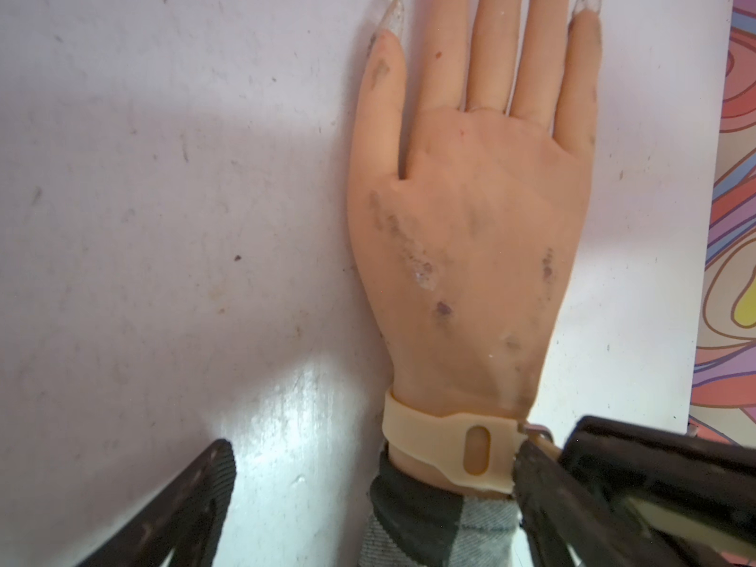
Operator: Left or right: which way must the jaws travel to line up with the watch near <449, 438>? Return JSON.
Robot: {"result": "right"}
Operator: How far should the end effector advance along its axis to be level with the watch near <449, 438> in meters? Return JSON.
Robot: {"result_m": 0.014}
